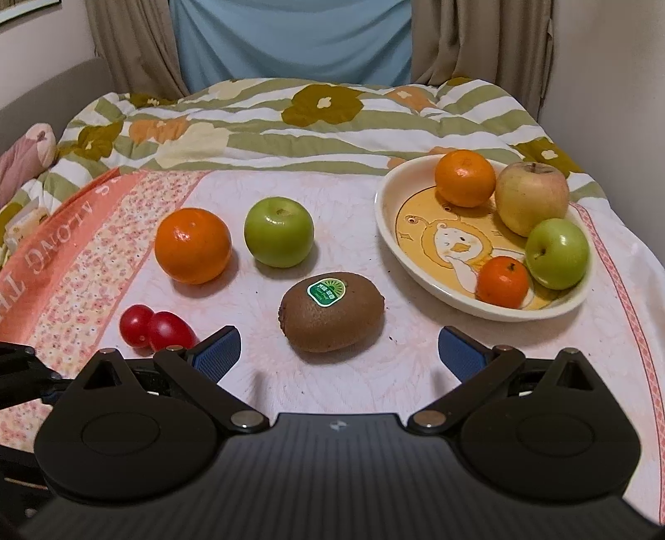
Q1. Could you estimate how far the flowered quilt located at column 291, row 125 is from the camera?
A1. ~0.838 m

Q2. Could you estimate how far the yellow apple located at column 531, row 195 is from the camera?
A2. ~0.209 m

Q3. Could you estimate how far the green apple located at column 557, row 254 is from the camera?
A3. ~0.180 m

